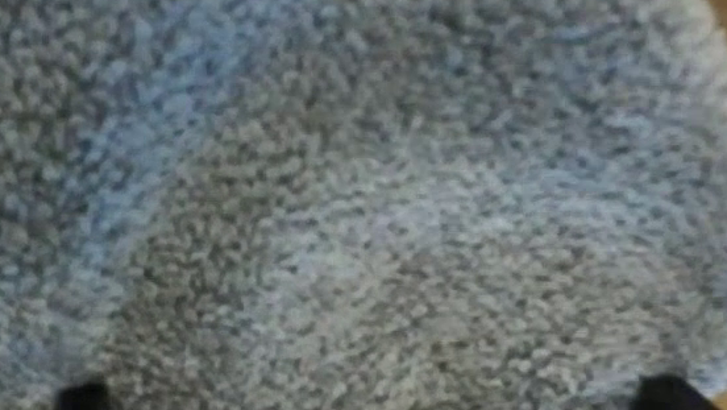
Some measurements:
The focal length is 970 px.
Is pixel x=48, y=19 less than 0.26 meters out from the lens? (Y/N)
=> Y
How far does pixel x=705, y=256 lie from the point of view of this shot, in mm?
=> about 166 millimeters
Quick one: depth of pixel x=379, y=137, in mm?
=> about 148 millimeters
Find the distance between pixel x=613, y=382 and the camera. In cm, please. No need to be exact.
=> about 17 centimeters
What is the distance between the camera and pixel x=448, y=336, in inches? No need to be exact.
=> about 6 inches
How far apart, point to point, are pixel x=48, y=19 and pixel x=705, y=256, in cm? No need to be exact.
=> about 11 centimeters
